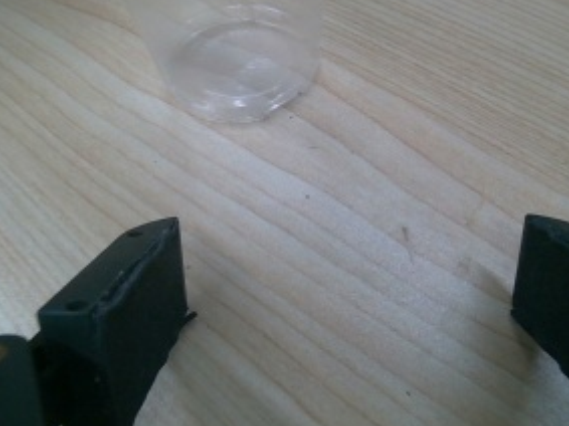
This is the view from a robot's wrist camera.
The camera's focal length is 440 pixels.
Input: Relative to the camera, is the surface at (234, 201) farther off than the surface at (525, 362)? (Y/N)
Output: Y
Input: How far does the surface at (210, 193) lie from the point of view of this shot? Answer in cm. Spell it out.
Output: Twelve centimetres
Input: Compute the depth of the surface at (501, 7) in camera coordinates. Answer in cm. Spell it out.
Output: Fifteen centimetres
Input: Judge whether the surface at (409, 226) lies more than 24 centimetres away from the camera. (Y/N)
Output: N
